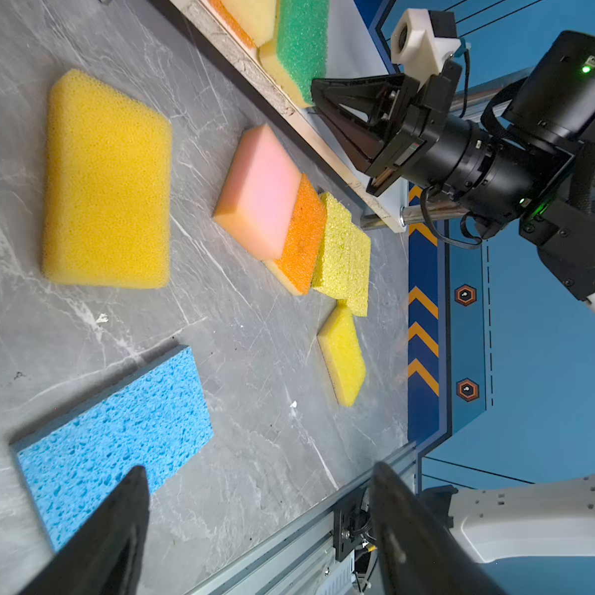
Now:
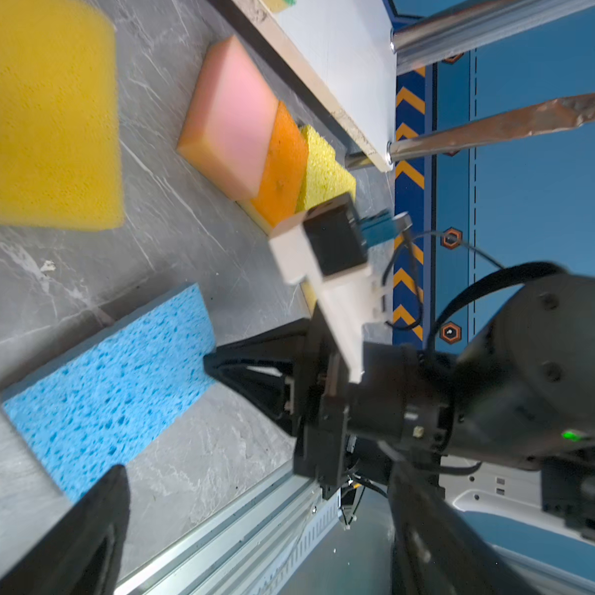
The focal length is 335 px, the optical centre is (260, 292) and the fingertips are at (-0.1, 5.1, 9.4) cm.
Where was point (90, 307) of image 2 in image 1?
[132, 355]
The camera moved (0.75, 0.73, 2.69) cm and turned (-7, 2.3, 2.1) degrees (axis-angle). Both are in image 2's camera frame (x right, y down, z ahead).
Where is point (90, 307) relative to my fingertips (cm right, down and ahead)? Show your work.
In image 1: (132, 355)
Lens distortion: small
Corrected for the turn = (132, 355) rotated by (7, -2.3, -2.1) degrees = (120, 319)
Parallax in x = 120 - 90 = 30 px
Pixels from centre = 120 - 260 = -140 px
Depth = (focal length * move right - pixels from centre * move ahead) / parallax = (335 * 0.75 - (-140) * 2.69) / 30 = (251.25 - (-376.6)) / 30 = 627.85 / 30 = 20.9 cm
Right of the camera = (x - centre x) * depth / focal length = (90 - 260) * 20.9 / 335 = -10.6 cm
Down from the camera = (y - centre y) * depth / focal length = (307 - 292) * 20.9 / 335 = 0.9 cm
Offset = (right, down, depth) - fingertips = (-10.6, 0.9, 20.9) - (-0.1, 5.1, 9.4) = (-10.5, -4.2, 11.5) cm
Between the fingers? no
